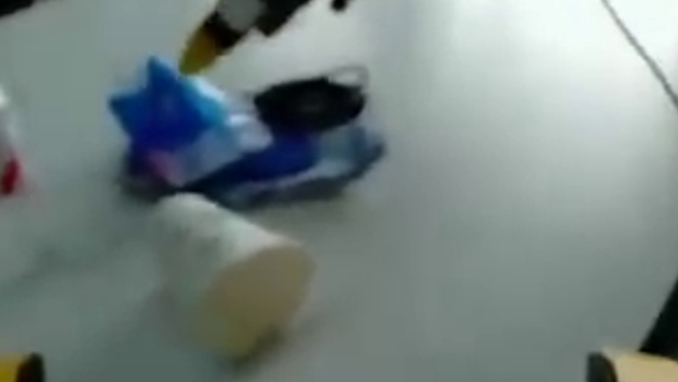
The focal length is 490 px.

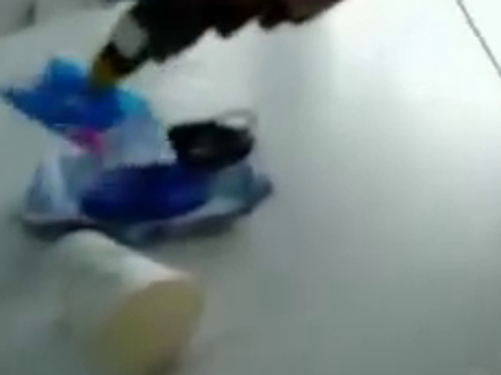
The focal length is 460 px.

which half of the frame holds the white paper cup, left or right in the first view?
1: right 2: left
2
